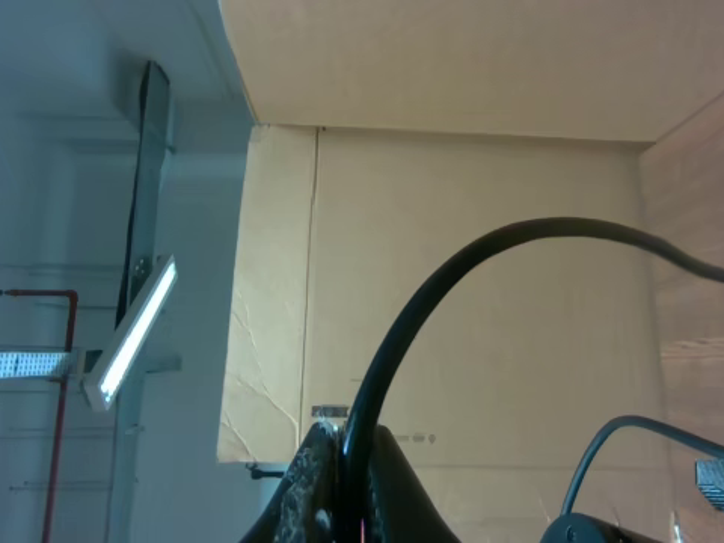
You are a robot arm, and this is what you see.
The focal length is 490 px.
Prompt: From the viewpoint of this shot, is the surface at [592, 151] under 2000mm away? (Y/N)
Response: Y

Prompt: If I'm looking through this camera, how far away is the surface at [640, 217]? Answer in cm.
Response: about 98.1cm

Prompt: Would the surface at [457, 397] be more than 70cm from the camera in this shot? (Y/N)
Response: Y

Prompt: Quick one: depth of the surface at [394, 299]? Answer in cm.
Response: about 94.5cm

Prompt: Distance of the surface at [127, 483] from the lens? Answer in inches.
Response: about 131.3in

